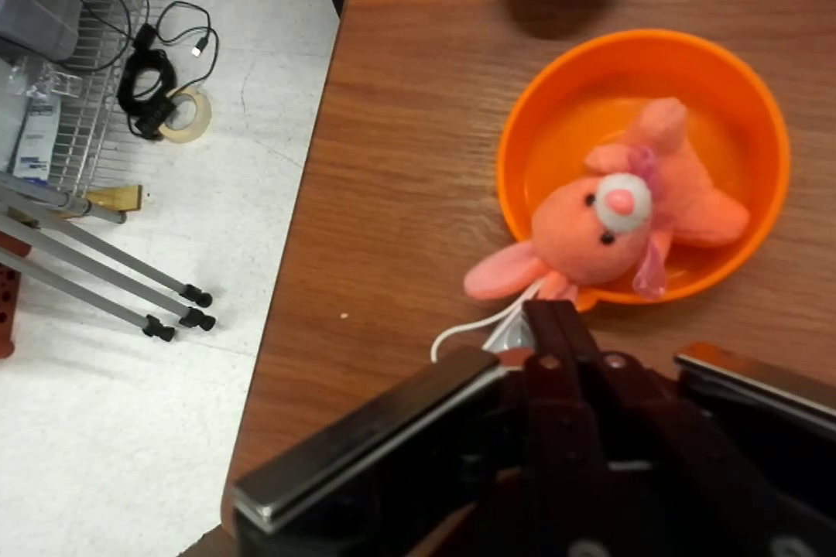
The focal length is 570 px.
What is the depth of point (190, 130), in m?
1.145
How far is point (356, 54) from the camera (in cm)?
24.8
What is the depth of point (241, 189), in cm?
111.8
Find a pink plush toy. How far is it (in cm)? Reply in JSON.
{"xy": [649, 203], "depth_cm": 17.0}
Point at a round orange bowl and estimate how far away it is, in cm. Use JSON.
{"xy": [635, 66], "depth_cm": 20.2}
